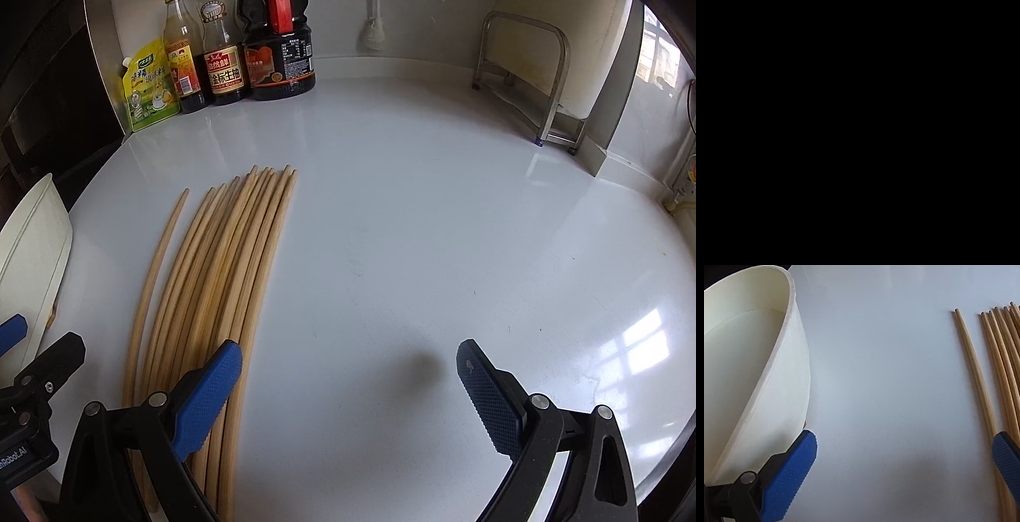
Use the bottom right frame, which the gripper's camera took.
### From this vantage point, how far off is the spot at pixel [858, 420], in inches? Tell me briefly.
The camera sees the spot at pixel [858, 420] at a depth of 6.8 in.

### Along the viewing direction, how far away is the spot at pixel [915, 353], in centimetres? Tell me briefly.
From the viewpoint of this photo, the spot at pixel [915, 353] is 19.4 cm away.

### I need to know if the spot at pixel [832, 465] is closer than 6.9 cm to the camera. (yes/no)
No.

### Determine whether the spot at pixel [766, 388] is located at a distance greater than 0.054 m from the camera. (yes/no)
Yes.

